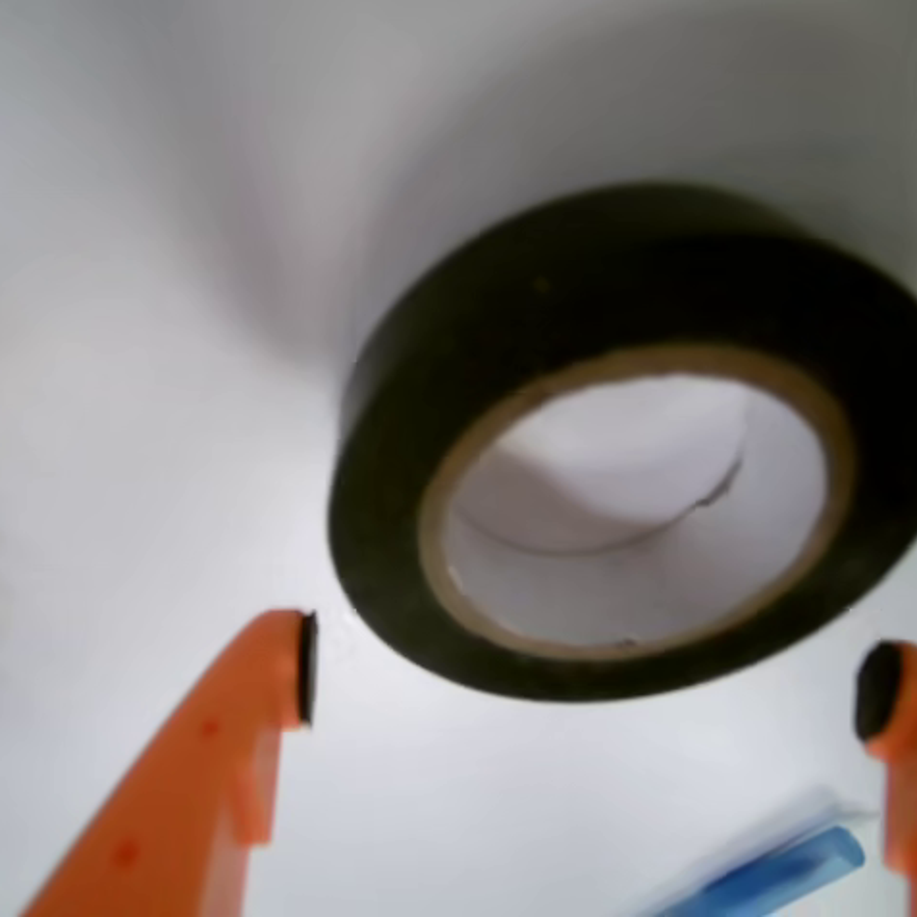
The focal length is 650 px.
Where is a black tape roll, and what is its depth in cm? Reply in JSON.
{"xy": [636, 280], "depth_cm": 5.5}
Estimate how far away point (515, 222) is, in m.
0.067
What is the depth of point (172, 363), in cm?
7.7
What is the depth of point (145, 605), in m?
0.100
